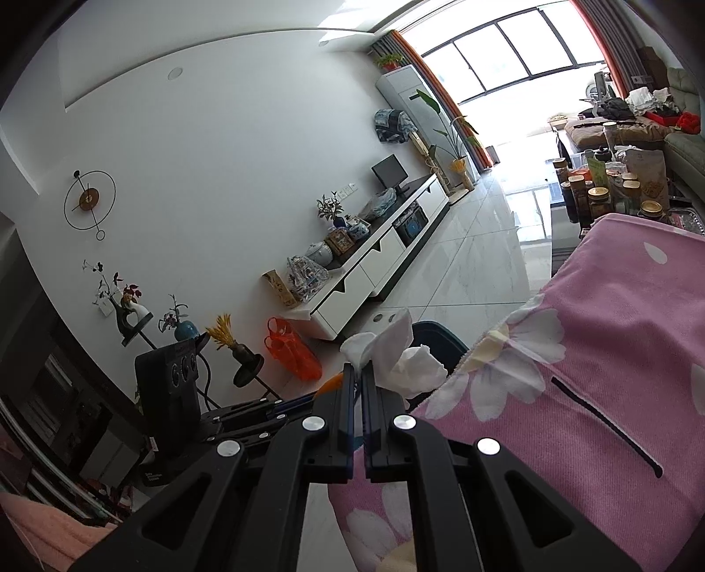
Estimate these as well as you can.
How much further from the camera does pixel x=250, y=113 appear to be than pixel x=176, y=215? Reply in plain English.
Pixel x=250, y=113 sits deeper in the scene than pixel x=176, y=215, by 0.9 feet.
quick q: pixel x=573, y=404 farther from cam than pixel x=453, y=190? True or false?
False
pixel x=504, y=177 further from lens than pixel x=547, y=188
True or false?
True
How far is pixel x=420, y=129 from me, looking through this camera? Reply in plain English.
The estimated depth of pixel x=420, y=129 from the camera is 8.3 feet.
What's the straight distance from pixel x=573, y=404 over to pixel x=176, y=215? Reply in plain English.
Between pixel x=573, y=404 and pixel x=176, y=215, the distance is 6.0 feet.
